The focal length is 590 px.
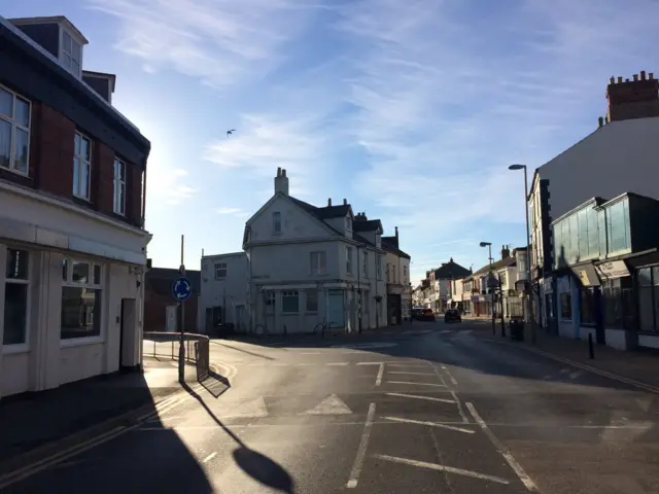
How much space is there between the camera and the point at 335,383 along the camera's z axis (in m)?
15.6

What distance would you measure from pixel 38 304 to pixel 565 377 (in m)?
13.8

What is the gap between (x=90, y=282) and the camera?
16594 mm

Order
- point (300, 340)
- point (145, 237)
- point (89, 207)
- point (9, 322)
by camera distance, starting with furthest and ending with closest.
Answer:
point (300, 340) > point (145, 237) > point (89, 207) > point (9, 322)

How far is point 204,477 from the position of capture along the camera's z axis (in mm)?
7059

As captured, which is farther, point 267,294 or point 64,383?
point 267,294

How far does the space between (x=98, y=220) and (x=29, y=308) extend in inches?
138

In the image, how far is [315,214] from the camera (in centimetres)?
4625

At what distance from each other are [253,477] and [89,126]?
12.5 meters

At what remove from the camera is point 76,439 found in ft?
31.0

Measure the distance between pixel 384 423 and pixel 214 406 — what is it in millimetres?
4295

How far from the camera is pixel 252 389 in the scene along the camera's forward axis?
1509 centimetres

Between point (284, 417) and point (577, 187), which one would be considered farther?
point (577, 187)

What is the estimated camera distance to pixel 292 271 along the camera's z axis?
44031 millimetres

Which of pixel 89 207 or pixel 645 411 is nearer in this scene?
pixel 645 411

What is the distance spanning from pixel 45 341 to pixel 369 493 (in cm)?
1059

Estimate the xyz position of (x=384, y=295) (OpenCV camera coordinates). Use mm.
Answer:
(5192, 4609, 55250)

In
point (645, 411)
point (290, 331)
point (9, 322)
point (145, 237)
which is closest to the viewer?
point (645, 411)

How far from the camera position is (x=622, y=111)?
3625cm

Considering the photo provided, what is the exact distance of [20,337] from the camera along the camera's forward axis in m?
13.5

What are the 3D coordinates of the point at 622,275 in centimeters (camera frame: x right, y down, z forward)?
(1184, 114, 2369)

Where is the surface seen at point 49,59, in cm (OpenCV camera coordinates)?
(-661, -444, 1386)

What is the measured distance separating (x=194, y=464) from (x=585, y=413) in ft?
23.5
